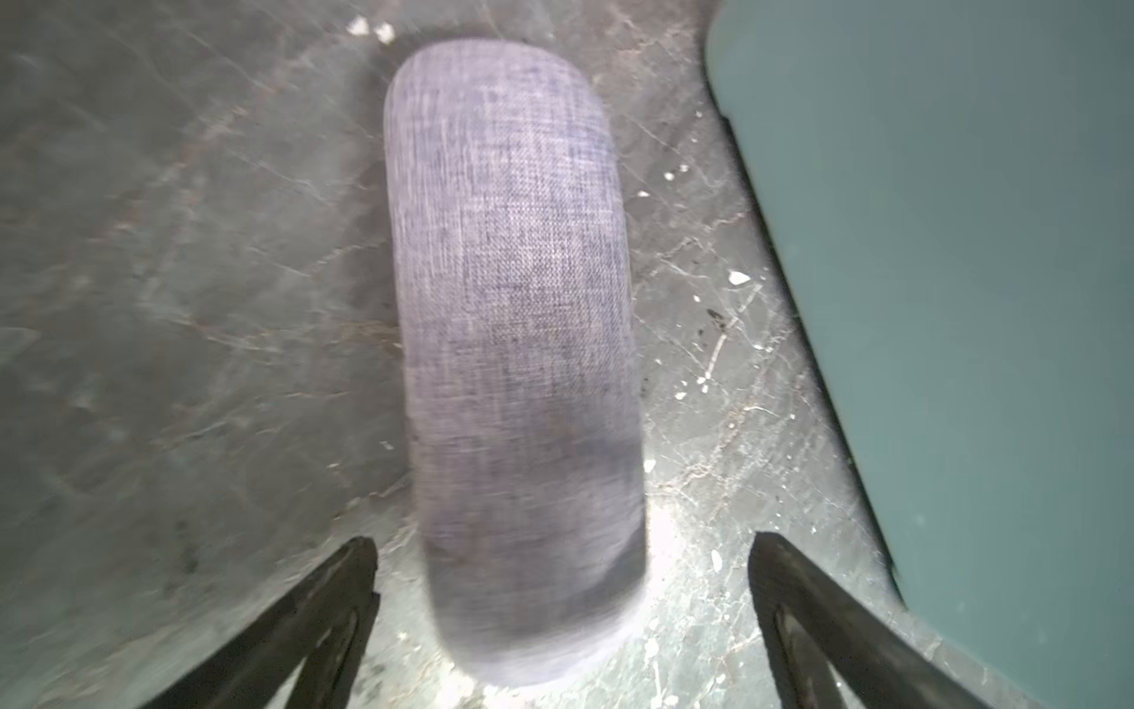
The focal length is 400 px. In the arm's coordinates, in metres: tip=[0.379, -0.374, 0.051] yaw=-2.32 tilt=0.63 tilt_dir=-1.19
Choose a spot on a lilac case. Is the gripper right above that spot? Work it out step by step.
Lilac case: at (512, 319)
Going straight down, the gripper lands at: (565, 563)
Gap right in the image ≈ -0.014 m
Gap up in the image ≈ 0.054 m
Image right, in the arm's axes = (cos(yaw), sin(yaw)) = (cos(-2.32), sin(-2.32)) = (-0.681, -0.732)
Image up, in the arm's axes = (-sin(yaw), cos(yaw)) = (0.732, -0.681)
Move = gap right × image right + gap up × image up = -0.014 × (-0.681, -0.732) + 0.054 × (0.732, -0.681) = (0.049, -0.027) m
Goal = tip + move = (0.379, -0.374) + (0.049, -0.027) = (0.428, -0.401) m
Distance to move = √(0.049² + (-0.027)²) = 0.056 m
Lined up (within 0.02 m)? 0.056 ≥ 0.02, so no
